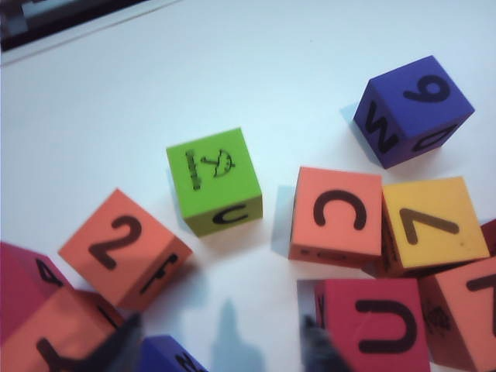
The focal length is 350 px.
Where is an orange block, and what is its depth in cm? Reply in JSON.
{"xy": [121, 251], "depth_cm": 20.6}
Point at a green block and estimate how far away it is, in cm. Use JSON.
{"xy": [218, 187], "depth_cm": 21.9}
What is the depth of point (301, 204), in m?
0.212
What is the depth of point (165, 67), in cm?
31.4
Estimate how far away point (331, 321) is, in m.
0.189
